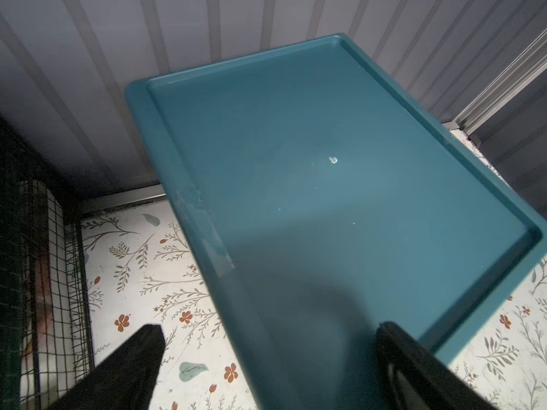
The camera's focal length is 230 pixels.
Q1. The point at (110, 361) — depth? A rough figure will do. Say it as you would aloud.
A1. seventy millimetres

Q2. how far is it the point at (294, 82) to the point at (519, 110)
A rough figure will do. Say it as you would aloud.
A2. six hundred millimetres

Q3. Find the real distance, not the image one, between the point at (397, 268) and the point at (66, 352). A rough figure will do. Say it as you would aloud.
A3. three hundred eighteen millimetres

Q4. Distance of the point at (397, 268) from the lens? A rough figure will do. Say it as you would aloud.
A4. one hundred sixteen millimetres

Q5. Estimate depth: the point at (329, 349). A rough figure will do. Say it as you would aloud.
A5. ninety-six millimetres

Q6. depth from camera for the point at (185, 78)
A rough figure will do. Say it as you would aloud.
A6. one hundred forty-eight millimetres

